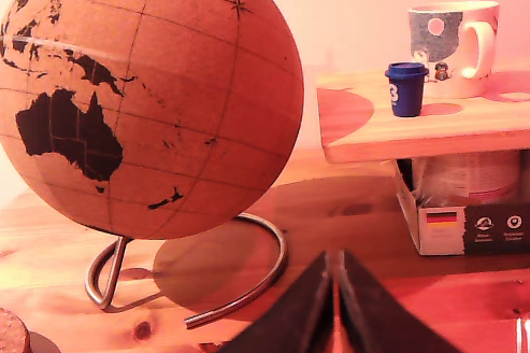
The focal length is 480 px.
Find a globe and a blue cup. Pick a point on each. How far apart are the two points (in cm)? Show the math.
Globe: at (146, 79), depth ≈ 33.7 cm
Blue cup: at (407, 75), depth ≈ 42.6 cm
Gap across the image ≈ 19.7 cm
Depth gap = 42.6 − 33.7 = 8.9 cm
Straight-line distance = √(gap across the image² + depth gap²) = √(19.7² + 8.9²) = 21.6 cm
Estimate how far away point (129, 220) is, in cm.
37.8
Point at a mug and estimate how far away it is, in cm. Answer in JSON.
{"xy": [453, 32], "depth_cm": 45.5}
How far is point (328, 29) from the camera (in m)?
0.72
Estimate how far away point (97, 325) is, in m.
0.45
